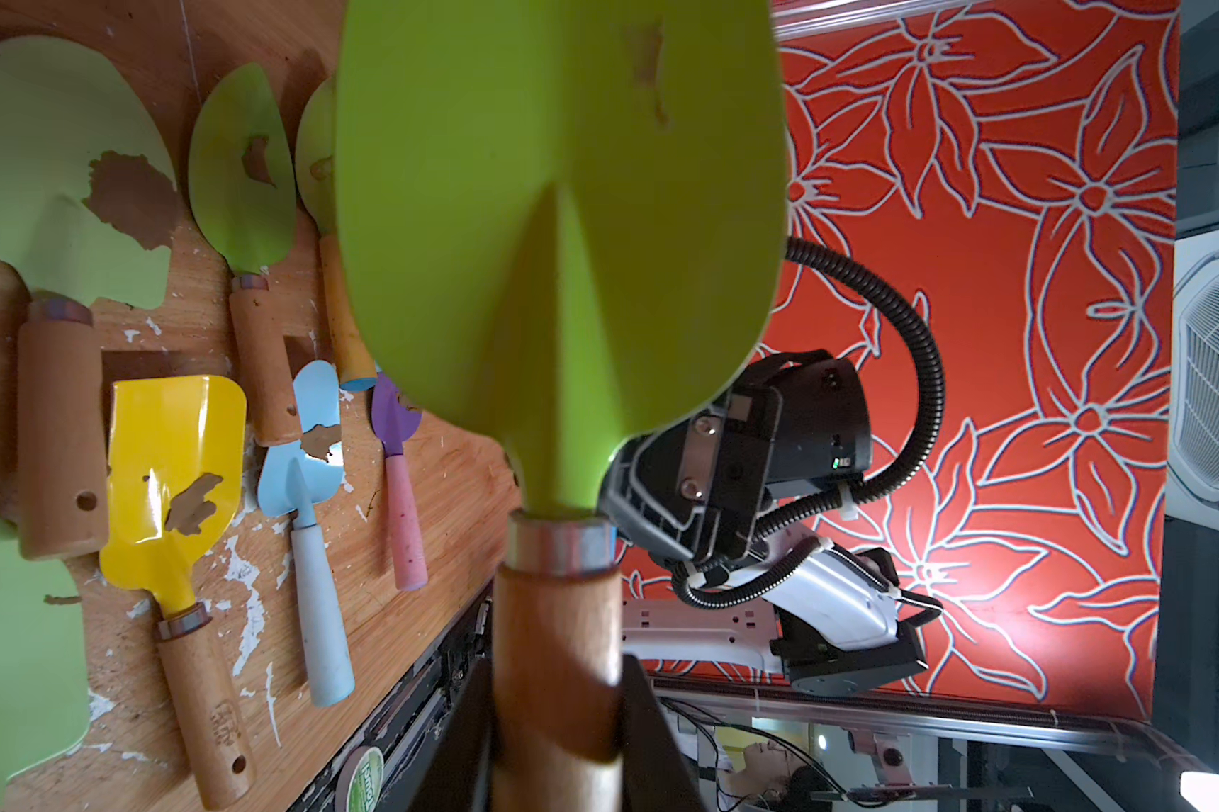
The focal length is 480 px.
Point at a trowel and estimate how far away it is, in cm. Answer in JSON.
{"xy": [302, 470], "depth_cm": 30.2}
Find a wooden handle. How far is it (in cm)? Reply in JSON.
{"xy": [61, 429], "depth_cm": 16.8}
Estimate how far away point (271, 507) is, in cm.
28.2
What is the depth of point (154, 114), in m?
0.229
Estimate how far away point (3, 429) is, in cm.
17.4
